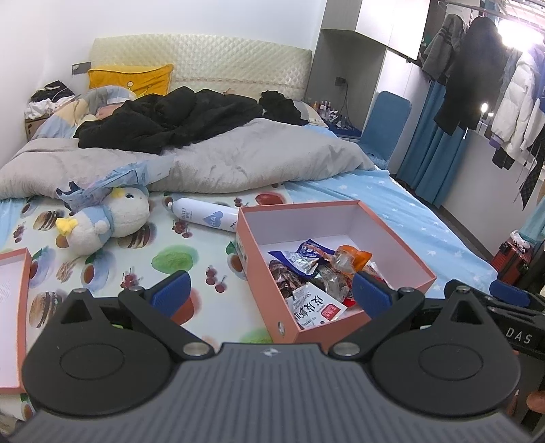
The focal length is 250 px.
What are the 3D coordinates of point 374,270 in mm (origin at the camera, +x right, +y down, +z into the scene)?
(265, 145, 609)

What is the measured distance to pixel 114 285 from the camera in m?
0.43

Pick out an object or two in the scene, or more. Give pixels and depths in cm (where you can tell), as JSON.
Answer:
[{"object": "open pink box", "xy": [402, 245], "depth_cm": 53.0}, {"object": "snack packets", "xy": [316, 269], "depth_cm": 52.8}, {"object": "plush bird", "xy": [105, 222], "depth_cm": 46.5}, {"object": "box lid", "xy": [13, 300]}, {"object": "bed", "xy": [391, 190], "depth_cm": 102.6}, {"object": "white bottle", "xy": [204, 214], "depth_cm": 61.5}]

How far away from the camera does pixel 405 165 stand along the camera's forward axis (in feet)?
8.04

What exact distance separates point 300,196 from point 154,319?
2.595 feet

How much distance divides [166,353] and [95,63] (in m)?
2.17

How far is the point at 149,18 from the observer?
1.34 metres

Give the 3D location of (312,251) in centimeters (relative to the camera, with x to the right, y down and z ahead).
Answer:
(9.5, 8.7, 58.3)

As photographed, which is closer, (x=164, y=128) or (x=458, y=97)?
(x=164, y=128)

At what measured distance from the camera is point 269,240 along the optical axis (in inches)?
24.51

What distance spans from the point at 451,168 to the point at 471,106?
40.76 inches

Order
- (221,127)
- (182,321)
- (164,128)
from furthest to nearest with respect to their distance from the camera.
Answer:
(221,127), (164,128), (182,321)

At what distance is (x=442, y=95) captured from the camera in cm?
184.4

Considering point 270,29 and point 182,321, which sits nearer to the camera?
point 182,321

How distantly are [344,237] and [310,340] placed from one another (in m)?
0.42

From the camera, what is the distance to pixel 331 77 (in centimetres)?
207.6

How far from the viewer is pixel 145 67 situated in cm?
146.3

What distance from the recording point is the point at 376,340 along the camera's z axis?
0.06 metres
